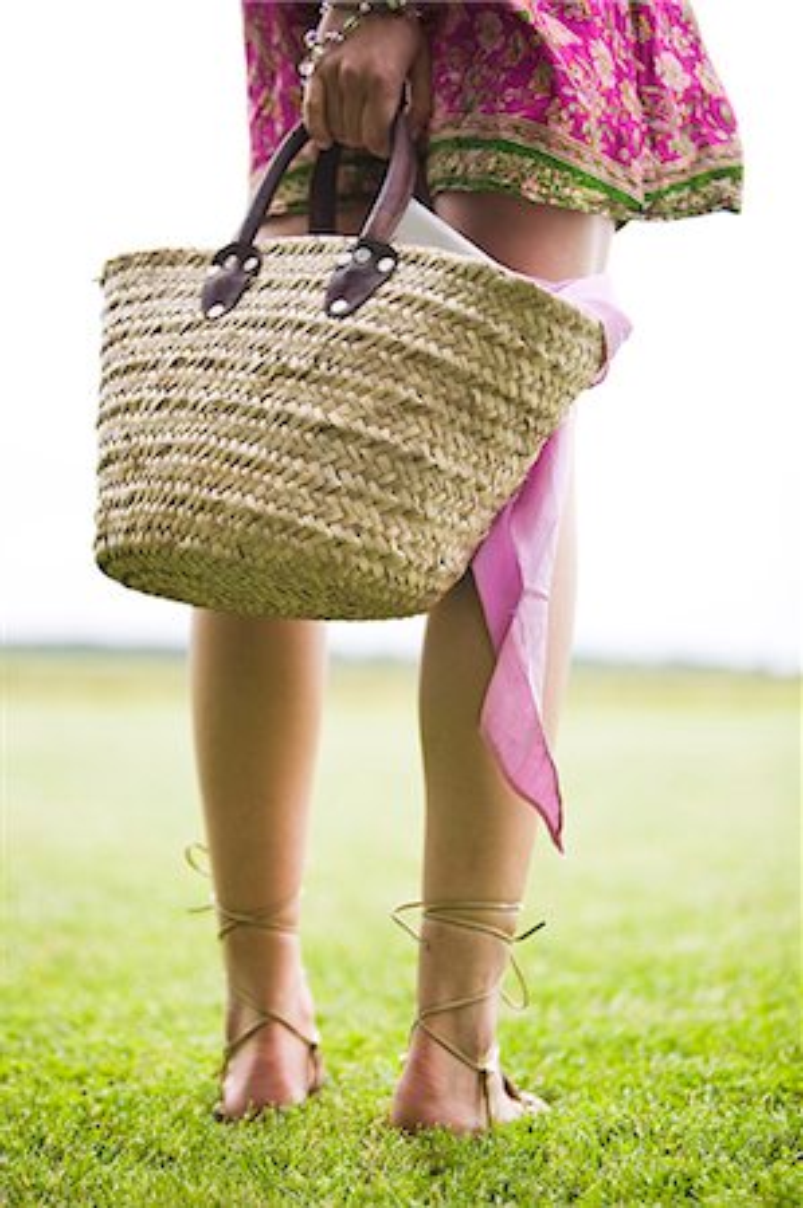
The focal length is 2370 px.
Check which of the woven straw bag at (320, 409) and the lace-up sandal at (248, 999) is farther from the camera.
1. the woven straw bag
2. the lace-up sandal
2
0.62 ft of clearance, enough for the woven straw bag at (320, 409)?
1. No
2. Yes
1
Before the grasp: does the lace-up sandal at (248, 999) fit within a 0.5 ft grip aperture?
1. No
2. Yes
2
